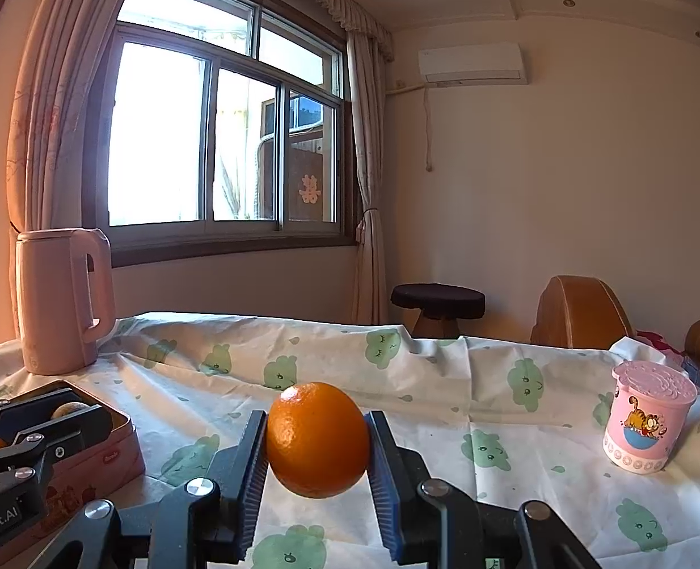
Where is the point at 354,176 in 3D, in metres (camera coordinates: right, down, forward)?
(0.041, -0.769, 2.398)

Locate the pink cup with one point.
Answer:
(648,422)

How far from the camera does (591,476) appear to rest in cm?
22.0

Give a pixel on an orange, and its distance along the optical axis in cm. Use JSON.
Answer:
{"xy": [317, 439], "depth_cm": 9.4}

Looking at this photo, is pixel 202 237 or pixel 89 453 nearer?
pixel 89 453

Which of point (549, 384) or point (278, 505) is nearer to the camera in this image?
point (278, 505)

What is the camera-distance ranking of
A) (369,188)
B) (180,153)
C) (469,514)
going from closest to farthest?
(469,514) < (180,153) < (369,188)

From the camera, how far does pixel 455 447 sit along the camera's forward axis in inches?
11.09

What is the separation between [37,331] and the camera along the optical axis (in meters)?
0.350

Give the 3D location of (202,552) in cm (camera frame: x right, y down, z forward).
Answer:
(-3.1, 5.7, 5.4)

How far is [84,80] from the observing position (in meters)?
0.763

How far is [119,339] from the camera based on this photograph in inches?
18.11

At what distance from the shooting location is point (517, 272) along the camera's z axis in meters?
2.228

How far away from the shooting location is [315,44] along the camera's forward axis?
6.846ft

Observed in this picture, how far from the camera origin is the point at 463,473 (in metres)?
0.242

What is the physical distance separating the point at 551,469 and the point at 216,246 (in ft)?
4.936

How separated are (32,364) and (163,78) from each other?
4.677 ft

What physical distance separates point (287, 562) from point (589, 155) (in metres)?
2.595

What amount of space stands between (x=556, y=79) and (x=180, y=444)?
9.207 feet
